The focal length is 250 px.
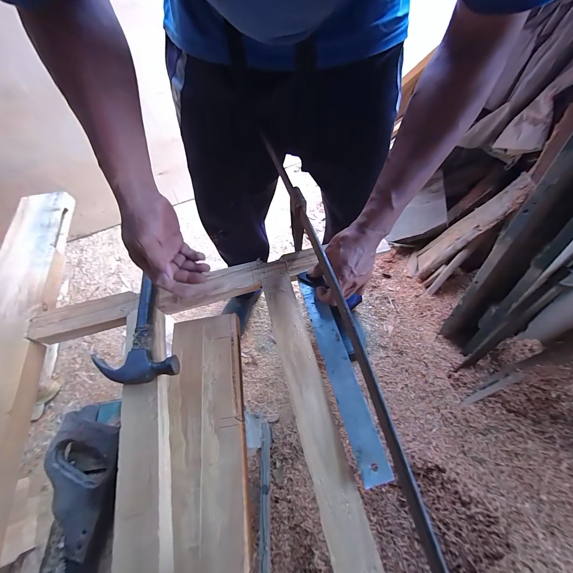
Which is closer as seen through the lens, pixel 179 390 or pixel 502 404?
pixel 179 390

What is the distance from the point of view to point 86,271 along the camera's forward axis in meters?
1.09

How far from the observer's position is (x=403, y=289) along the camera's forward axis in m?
0.94

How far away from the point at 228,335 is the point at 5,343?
0.35m

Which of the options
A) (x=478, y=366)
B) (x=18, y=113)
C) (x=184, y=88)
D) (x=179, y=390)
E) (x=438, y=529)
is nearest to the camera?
(x=179, y=390)

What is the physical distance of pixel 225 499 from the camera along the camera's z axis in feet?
1.02

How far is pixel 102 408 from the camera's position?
41.5 centimetres

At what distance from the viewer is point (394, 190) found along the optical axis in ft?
1.07

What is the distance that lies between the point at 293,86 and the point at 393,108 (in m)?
0.17

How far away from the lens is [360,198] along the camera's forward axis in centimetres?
46.8

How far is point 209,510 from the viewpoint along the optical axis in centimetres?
30.8

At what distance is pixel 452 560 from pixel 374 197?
2.363 feet

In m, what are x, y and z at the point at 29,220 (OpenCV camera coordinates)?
(-0.553, -0.140, 0.535)

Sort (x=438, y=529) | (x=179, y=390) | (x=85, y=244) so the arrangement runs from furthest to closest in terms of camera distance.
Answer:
(x=85, y=244), (x=438, y=529), (x=179, y=390)

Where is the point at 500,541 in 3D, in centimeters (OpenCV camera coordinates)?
(39.3, 46.9, 45.2)

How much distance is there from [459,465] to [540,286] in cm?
43.1

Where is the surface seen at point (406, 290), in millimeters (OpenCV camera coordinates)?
(455, 17, 932)

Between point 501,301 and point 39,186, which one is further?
point 39,186

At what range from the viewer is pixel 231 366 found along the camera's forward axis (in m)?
0.39

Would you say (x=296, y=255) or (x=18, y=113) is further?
(x=18, y=113)

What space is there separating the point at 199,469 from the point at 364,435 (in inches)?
8.66

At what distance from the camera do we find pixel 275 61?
0.39 meters

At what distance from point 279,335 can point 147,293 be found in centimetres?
23.4
